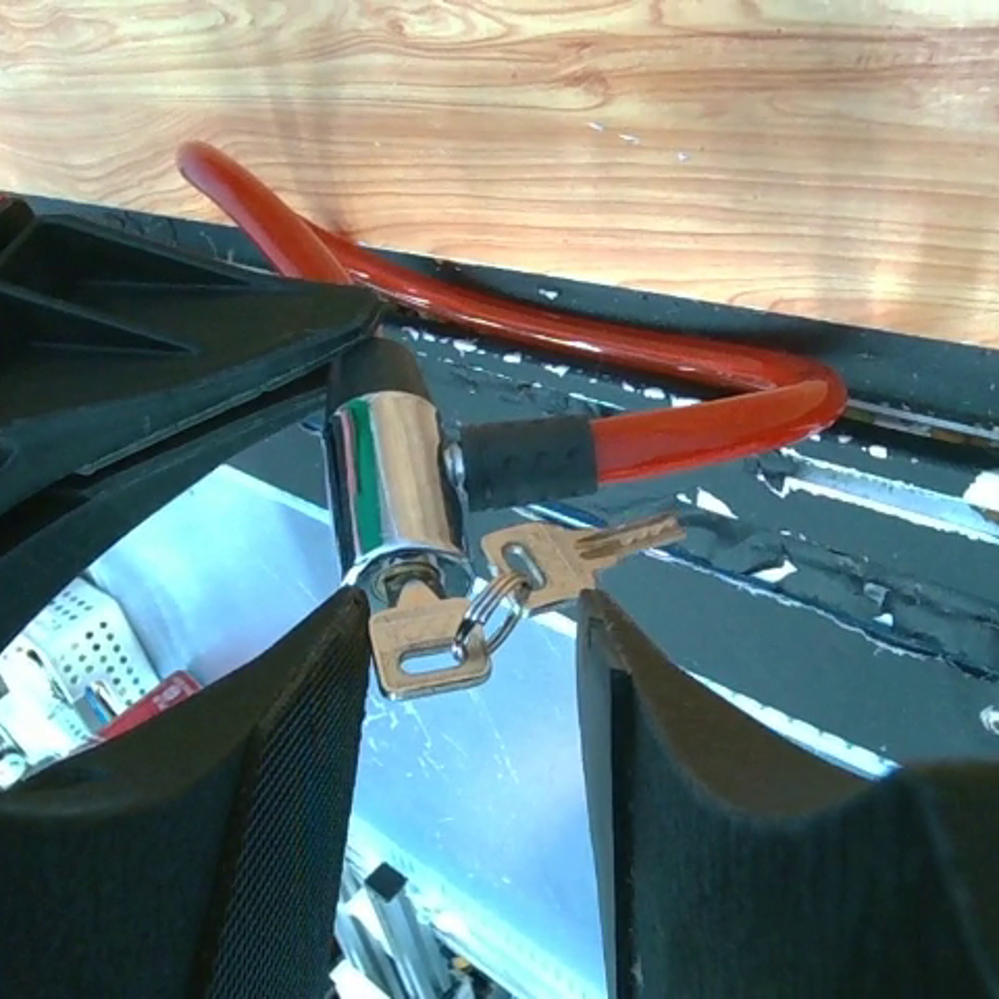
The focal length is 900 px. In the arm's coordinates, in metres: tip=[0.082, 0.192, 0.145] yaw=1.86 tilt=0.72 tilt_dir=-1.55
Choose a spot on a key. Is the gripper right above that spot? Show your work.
Key: at (429, 650)
Spot straight below the gripper: (476, 611)
Gap right in the image ≈ 0.000 m
Gap up in the image ≈ 0.001 m
Image right, in the arm's axes = (cos(yaw), sin(yaw)) = (cos(1.86), sin(1.86)) = (-0.285, 0.958)
Image up, in the arm's axes = (-sin(yaw), cos(yaw)) = (-0.958, -0.285)
Move = gap right × image right + gap up × image up = 0.000 × (-0.285, 0.958) + 0.001 × (-0.958, -0.285) = (-0.001, 0.000) m
New position = tip + move = (0.082, 0.192) + (-0.001, 0.000) = (0.081, 0.192) m
Distance to move = √((-0.001)² + 0.000²) = 0.001 m
Lined up (within 0.02 m)? 0.001 < 0.02, so yes
